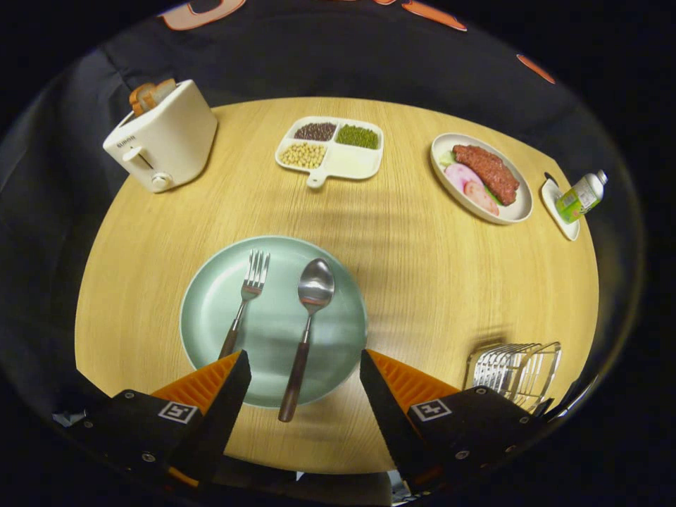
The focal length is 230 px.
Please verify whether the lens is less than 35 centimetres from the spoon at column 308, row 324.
yep
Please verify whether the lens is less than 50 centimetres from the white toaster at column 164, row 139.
yep
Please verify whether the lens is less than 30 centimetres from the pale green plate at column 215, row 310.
yep
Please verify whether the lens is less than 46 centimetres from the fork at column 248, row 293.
yep
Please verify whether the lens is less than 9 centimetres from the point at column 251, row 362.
nope
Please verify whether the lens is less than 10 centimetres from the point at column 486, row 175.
nope
